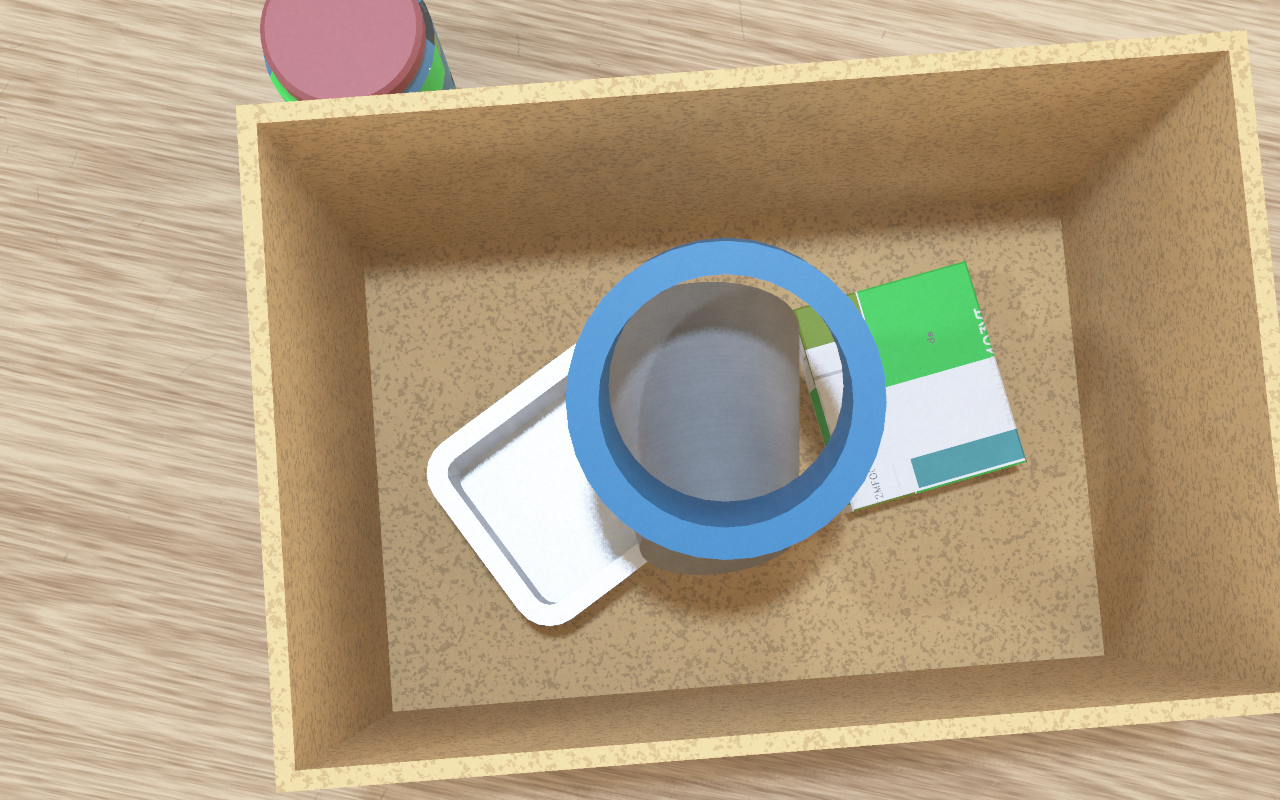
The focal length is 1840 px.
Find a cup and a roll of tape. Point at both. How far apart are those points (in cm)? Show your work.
Cup: pixel (710, 400), depth ≈ 61.3 cm
Roll of tape: pixel (739, 518), depth ≈ 56.5 cm
Gap in the image plane ≈ 3.7 cm
Depth gap = 61.3 − 56.5 = 4.8 cm
Distance = √(gap in the image plane² + depth gap²) = √(3.7² + 4.8²) = 6.1 cm
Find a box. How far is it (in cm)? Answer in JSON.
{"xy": [924, 383], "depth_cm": 72.4}
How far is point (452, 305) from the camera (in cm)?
75.5
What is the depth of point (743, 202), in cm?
71.8
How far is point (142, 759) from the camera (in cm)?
74.0
